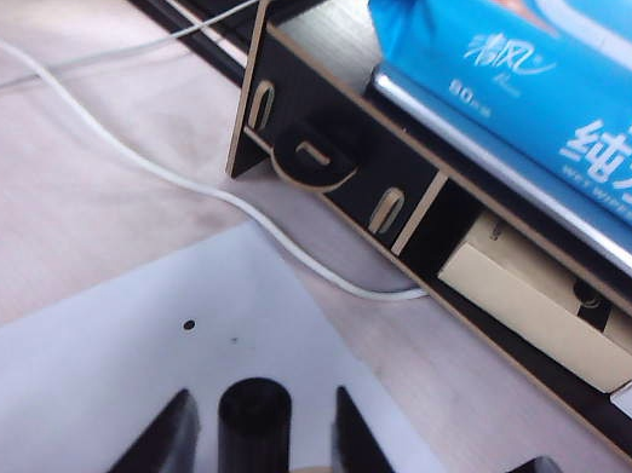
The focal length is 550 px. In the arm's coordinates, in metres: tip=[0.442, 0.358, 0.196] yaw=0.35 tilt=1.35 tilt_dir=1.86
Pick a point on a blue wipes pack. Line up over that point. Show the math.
Blue wipes pack: at (580, 75)
Where the gripper would land: (250, 433)
Error right in the image ≈ 0.093 m
Error up in the image ≈ 0.117 m
Image right, in the arm's axes = (cos(yaw), sin(yaw)) = (cos(0.35), sin(0.35)) = (0.939, 0.343)
Image up, in the arm's axes = (-sin(yaw), cos(yaw)) = (-0.343, 0.939)
Move = error right · image right + error up · image up = 0.093 · (0.939, 0.343) + 0.117 · (-0.343, 0.939) = (0.047, 0.142) m
Goal = tip + move = (0.442, 0.358) + (0.047, 0.142) = (0.489, 0.500) m
Length of the move = √(0.047² + 0.142²) = 0.150 m
Already lined up (within 0.02 m)? 0.150 ≥ 0.02, so no
